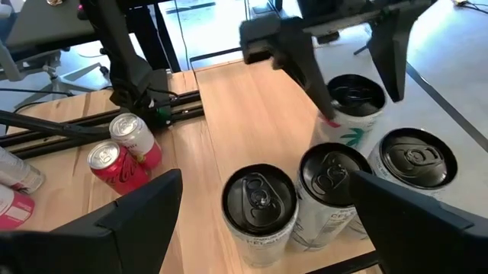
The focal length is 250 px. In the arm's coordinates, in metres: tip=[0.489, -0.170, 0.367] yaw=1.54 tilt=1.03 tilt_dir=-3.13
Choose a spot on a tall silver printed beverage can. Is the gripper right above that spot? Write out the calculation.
Tall silver printed beverage can: pixel (331, 160)
Where the gripper would land: (271, 229)
Offset right in the picture ≈ 0.048 m
Offset up in the picture ≈ 0.051 m
Picture right, in the arm's axes = (cos(yaw), sin(yaw)) = (cos(1.54), sin(1.54)) = (0.031, 1.000)
Picture up, in the arm's axes = (-sin(yaw), cos(yaw)) = (-1.000, 0.031)
Move = offset right × picture right + offset up × picture up = 0.048 × (0.031, 1.000) + 0.051 × (-1.000, 0.031) = (-0.050, 0.050) m
Target = tip + move = (0.489, -0.170) + (-0.050, 0.050) = (0.439, -0.120) m
Distance to move = √((-0.050)² + 0.050²) = 0.071 m
Lined up (within 0.02 m)? 0.071 ≥ 0.02, so no
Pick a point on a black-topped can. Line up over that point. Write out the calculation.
Black-topped can: pixel (260, 206)
Where the gripper would land: (271, 229)
Offset right in the picture ≈ -0.006 m
Offset up in the picture ≈ 0.016 m
Picture right, in the arm's axes = (cos(yaw), sin(yaw)) = (cos(1.54), sin(1.54)) = (0.031, 1.000)
Picture up, in the arm's axes = (-sin(yaw), cos(yaw)) = (-1.000, 0.031)
Move = offset right × picture right + offset up × picture up = -0.006 × (0.031, 1.000) + 0.016 × (-1.000, 0.031) = (-0.016, -0.006) m
Target = tip + move = (0.489, -0.170) + (-0.016, -0.006) = (0.473, -0.176) m
Distance to move = √((-0.016)² + (-0.006)²) = 0.017 m
Lined up before the move (within 0.02 m)? 0.017 < 0.02, so yes
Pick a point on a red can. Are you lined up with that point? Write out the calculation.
Red can: pixel (116, 167)
Where the gripper would land: (271, 229)
Offset right in the picture ≈ -0.254 m
Offset up in the picture ≈ 0.165 m
Picture right, in the arm's axes = (cos(yaw), sin(yaw)) = (cos(1.54), sin(1.54)) = (0.031, 1.000)
Picture up, in the arm's axes = (-sin(yaw), cos(yaw)) = (-1.000, 0.031)
Move = offset right × picture right + offset up × picture up = -0.254 × (0.031, 1.000) + 0.165 × (-1.000, 0.031) = (-0.173, -0.249) m
Target = tip + move = (0.489, -0.170) + (-0.173, -0.249) = (0.316, -0.419) m
Distance to move = √((-0.173)² + (-0.249)²) = 0.303 m
Lined up (within 0.02 m)? 0.303 ≥ 0.02, so no
